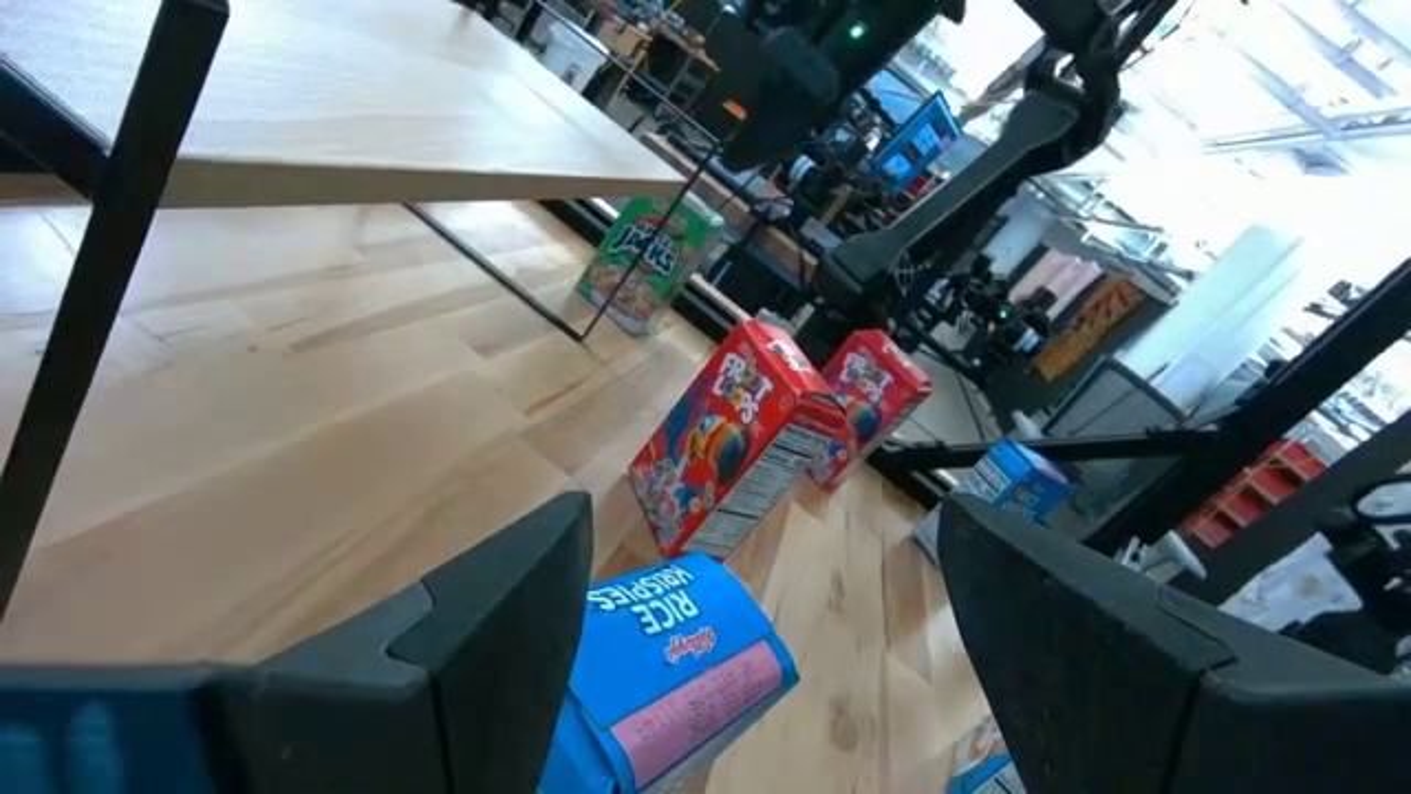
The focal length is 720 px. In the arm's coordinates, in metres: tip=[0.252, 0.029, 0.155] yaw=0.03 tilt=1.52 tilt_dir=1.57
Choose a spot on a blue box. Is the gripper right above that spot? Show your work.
Blue box: pixel (684, 664)
Spot straight below the gripper: (616, 711)
Error right in the image ~ 0.013 m
Error up in the image ~ 0.018 m
Image right, in the arm's axes = (cos(yaw), sin(yaw)) = (cos(0.03), sin(0.03)) = (1.000, 0.030)
Image up, in the arm's axes = (-sin(yaw), cos(yaw)) = (-0.030, 1.000)
Move = error right * image right + error up * image up = 0.013 * (1.000, 0.030) + 0.018 * (-0.030, 1.000) = (0.012, 0.018) m
Target = tip + move = (0.252, 0.029) + (0.012, 0.018) = (0.264, 0.047) m
Distance to move = sqrt(0.012**2 + 0.018**2) = 0.022 m
Lined up (within 0.02 m)? 0.022 >= 0.02, so no
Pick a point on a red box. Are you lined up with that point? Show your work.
Red box: pixel (752, 422)
Spot straight below the gripper: (616, 711)
Error right in the image ~ 0.063 m
Error up in the image ~ 0.245 m
Image right, in the arm's axes = (cos(yaw), sin(yaw)) = (cos(0.03), sin(0.03)) = (1.000, 0.030)
Image up, in the arm's axes = (-sin(yaw), cos(yaw)) = (-0.030, 1.000)
Move = error right * image right + error up * image up = 0.063 * (1.000, 0.030) + 0.245 * (-0.030, 1.000) = (0.056, 0.247) m
Target = tip + move = (0.252, 0.029) + (0.056, 0.247) = (0.308, 0.276) m
Distance to move = sqrt(0.056**2 + 0.247**2) = 0.253 m
Lined up (within 0.02 m)? 0.253 >= 0.02, so no
